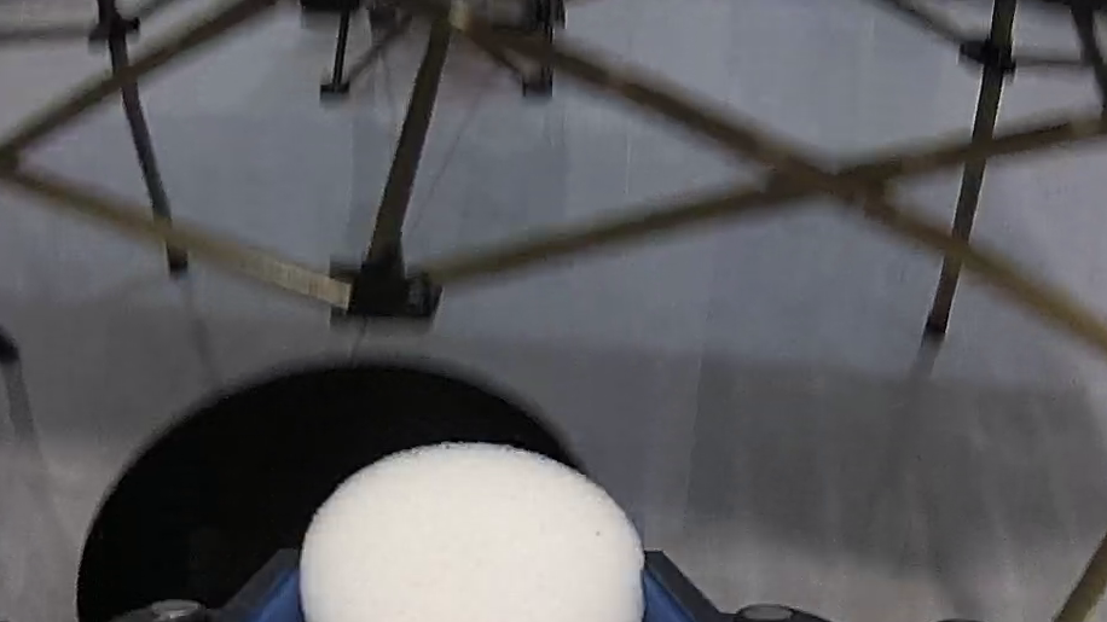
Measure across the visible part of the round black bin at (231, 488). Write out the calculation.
Physical span ≈ 19.8 cm
Edge pixels: (83, 551), (498, 393)
Span in the image = √((498 − 83)² + (551 − 393)²) = 444 px
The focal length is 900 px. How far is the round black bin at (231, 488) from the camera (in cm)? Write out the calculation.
Distance from the camera = focal length × physical span / span in the image = 900 × 19.8 / 444 = 40.1 cm
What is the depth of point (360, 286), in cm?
40.2
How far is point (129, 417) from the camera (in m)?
0.81
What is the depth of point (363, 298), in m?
0.40
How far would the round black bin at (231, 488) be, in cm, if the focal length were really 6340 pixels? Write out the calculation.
Distance from the camera = focal length × physical span / span in the image = 6340 × 19.8 / 444 = 282.7 cm
